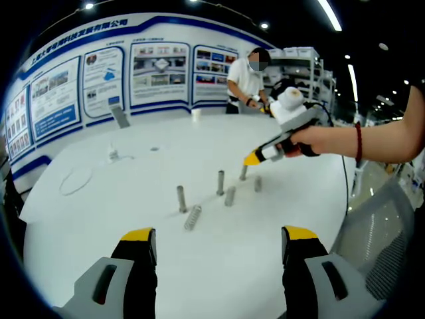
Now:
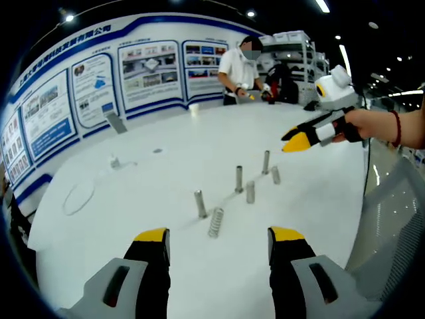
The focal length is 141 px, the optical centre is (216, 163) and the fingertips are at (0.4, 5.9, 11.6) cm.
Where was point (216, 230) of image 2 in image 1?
[192, 224]
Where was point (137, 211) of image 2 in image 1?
[127, 200]
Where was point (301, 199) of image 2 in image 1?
[279, 206]
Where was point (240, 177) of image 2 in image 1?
[222, 181]
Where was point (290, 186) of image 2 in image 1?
[270, 194]
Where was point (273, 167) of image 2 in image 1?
[255, 176]
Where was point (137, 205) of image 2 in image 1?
[128, 195]
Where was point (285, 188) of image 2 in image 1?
[265, 196]
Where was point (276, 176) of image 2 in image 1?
[258, 184]
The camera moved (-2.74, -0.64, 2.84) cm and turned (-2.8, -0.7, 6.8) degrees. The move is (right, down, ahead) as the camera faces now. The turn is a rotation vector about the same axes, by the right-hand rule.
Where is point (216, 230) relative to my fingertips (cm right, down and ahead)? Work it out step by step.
Match in image 1: (192, 224)
Lens distortion: too large to triangulate
Depth ~ 20.5 cm
Right of the camera ~ 0.1 cm
Down from the camera ~ 10.6 cm
From the fingertips = (right, down, depth) - fingertips = (0.1, 10.6, 20.5) - (0.4, 5.9, 11.6) = (-0.3, 4.7, 8.9) cm
Would the fingertips close on that exact spot? no
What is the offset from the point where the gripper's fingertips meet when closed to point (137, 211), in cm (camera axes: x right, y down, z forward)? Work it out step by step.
Match in image 1: (127, 200)
Lens distortion: too large to triangulate
Depth ~ 24.6 cm
Right of the camera ~ -16.2 cm
Down from the camera ~ 10.0 cm
From the fingertips = (right, down, depth) - fingertips = (-16.2, 10.0, 24.6) - (0.4, 5.9, 11.6) = (-16.6, 4.1, 13.0) cm
Would the fingertips close on that exact spot? no
